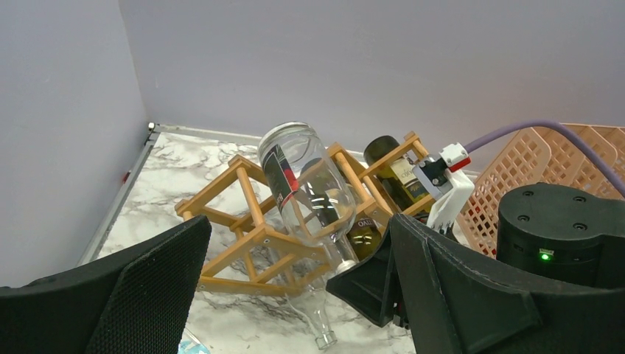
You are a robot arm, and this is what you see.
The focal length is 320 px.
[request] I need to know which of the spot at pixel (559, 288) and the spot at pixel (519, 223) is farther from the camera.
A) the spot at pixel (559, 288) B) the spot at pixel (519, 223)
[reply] B
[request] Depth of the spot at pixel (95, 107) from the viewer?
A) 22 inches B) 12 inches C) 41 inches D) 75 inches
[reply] A
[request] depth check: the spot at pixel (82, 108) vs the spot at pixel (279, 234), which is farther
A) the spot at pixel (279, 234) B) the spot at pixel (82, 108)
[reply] B
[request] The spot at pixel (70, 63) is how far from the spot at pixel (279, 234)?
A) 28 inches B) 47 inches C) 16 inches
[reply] C
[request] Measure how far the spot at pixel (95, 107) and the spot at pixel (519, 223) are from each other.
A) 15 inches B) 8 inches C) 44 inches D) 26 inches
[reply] D
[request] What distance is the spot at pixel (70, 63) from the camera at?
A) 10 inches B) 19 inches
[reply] B
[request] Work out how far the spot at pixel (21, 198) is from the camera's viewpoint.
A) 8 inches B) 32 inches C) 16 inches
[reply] C
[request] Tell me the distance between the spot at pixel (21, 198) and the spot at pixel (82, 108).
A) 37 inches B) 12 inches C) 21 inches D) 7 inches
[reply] D
